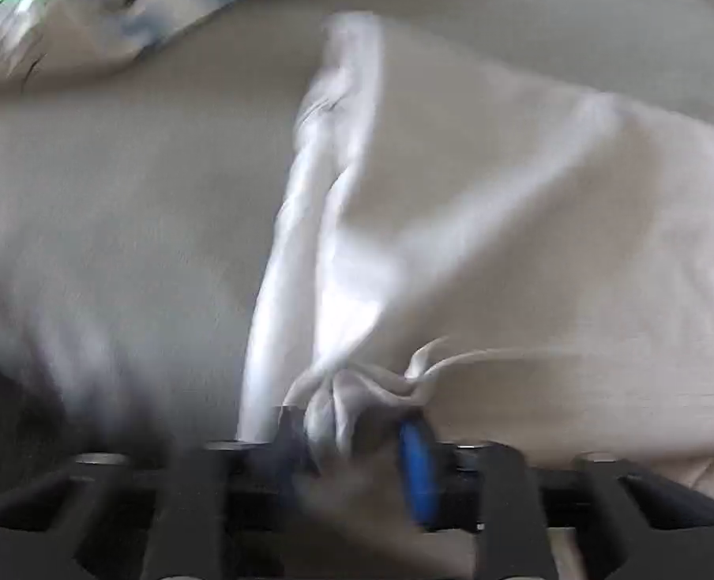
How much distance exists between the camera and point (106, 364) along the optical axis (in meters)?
0.19

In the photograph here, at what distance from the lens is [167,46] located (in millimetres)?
271

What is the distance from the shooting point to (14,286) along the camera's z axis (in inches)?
7.45

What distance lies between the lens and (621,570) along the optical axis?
6.1 cm

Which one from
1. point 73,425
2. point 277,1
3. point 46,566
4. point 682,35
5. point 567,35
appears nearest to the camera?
point 46,566

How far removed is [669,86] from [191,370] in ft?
1.33

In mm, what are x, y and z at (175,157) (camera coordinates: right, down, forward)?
(-75, -54, 231)

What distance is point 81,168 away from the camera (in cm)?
21.6

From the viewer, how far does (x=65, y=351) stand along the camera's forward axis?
0.604 ft

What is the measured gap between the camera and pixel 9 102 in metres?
0.22

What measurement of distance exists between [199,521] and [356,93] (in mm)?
191

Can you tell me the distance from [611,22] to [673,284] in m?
0.30

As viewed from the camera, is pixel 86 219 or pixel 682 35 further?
pixel 682 35

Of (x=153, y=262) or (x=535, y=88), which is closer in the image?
(x=153, y=262)

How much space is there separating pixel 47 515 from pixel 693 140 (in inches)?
13.71

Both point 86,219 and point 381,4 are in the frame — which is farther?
point 381,4

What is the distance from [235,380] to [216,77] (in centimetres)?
15.3

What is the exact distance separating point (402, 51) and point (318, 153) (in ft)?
0.24

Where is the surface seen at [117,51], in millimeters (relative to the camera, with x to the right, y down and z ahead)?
(-112, -111, 244)

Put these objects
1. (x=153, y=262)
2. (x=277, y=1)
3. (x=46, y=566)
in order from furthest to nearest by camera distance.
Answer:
1. (x=277, y=1)
2. (x=153, y=262)
3. (x=46, y=566)

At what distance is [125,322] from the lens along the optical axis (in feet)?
0.64

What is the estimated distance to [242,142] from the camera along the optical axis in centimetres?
24.4

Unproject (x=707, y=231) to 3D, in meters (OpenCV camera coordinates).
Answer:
(0.173, -0.028, 0.253)
